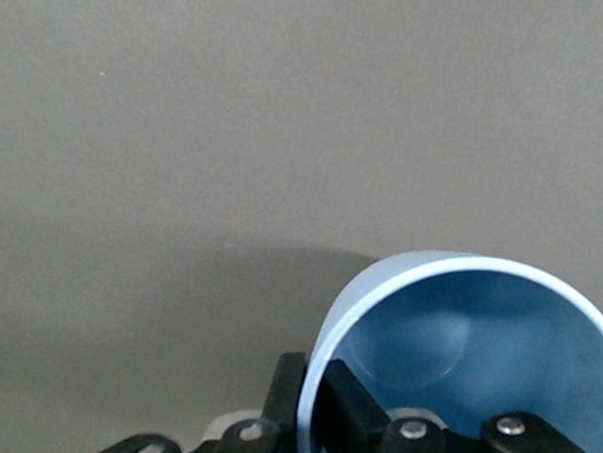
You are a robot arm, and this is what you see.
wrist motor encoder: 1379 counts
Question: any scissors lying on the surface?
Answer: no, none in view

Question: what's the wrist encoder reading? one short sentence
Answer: The wrist motor encoder reads 1379 counts.

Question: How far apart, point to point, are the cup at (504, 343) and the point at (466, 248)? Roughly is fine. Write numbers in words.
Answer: Six centimetres

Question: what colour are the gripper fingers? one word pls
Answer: black

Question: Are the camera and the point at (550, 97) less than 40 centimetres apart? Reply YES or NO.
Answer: YES

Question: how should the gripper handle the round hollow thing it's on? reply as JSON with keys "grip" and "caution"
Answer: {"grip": "pinch the wall with one finger inside and one outside", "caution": "use moderate force and keep it steady so it doesn't slip or tip"}

